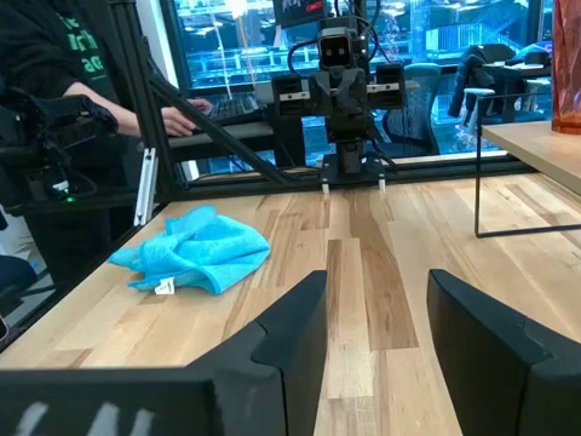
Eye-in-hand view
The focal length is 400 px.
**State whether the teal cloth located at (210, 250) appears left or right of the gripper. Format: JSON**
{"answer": "left"}

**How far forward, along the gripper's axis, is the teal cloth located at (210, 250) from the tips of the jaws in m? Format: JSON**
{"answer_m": 0.347}

